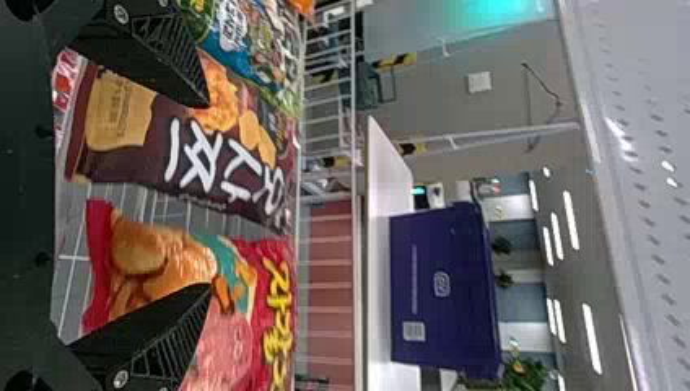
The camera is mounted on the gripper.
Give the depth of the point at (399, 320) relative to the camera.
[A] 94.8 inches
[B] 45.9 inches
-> [B] 45.9 inches
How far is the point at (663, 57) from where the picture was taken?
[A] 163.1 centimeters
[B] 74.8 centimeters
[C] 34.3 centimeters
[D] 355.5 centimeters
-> [C] 34.3 centimeters
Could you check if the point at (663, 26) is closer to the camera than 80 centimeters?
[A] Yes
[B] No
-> [A] Yes
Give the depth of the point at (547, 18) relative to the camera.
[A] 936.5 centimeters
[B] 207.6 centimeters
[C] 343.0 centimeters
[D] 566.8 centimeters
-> [B] 207.6 centimeters
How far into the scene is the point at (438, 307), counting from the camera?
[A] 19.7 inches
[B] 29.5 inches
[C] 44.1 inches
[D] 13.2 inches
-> [C] 44.1 inches
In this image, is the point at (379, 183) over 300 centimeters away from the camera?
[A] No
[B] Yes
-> [A] No
